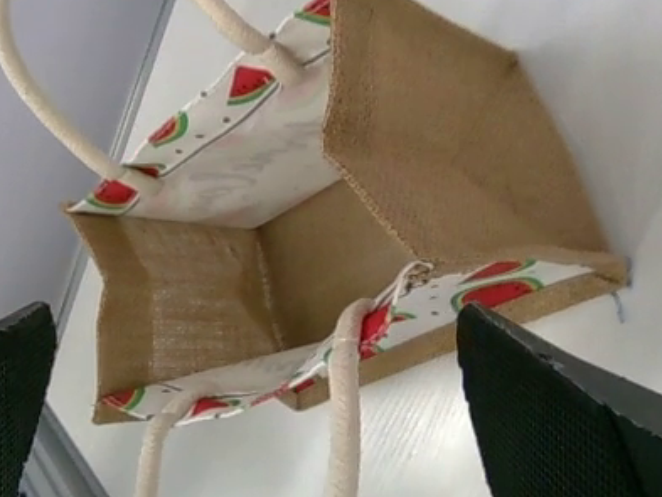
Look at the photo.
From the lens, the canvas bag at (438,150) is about 27.7 centimetres away.
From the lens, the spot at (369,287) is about 40.5 centimetres away.
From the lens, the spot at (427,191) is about 25.3 centimetres away.
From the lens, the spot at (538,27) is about 35.8 centimetres away.
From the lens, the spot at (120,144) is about 63.4 centimetres away.
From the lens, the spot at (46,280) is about 73.3 centimetres away.
